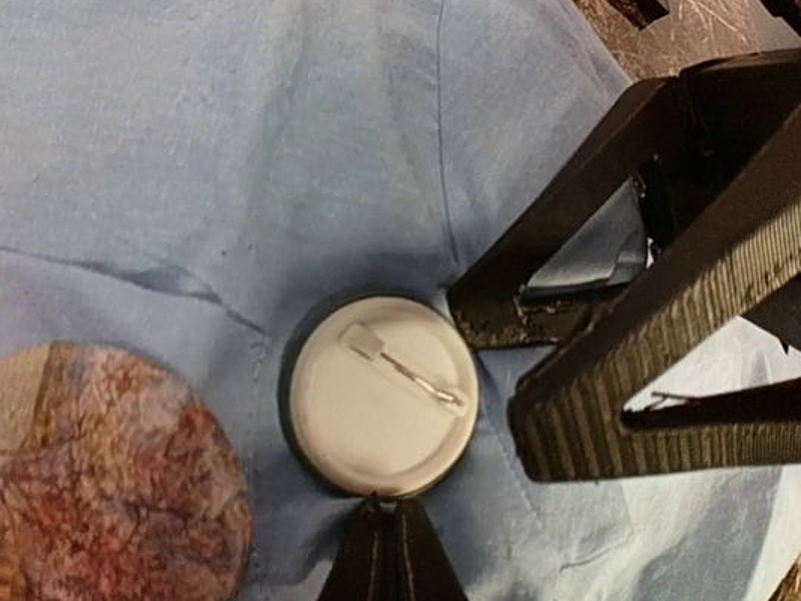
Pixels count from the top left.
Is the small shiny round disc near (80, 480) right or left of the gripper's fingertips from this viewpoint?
left
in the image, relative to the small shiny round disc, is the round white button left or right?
right
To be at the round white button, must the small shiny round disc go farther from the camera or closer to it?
farther
